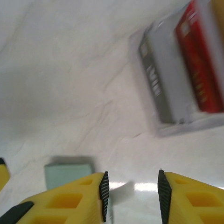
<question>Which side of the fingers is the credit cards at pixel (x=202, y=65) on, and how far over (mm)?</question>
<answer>Right by 56 millimeters</answer>
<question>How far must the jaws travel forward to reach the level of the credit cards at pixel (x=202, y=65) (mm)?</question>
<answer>81 millimeters</answer>
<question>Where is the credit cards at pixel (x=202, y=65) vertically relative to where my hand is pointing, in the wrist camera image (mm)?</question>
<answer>Up by 42 millimeters</answer>
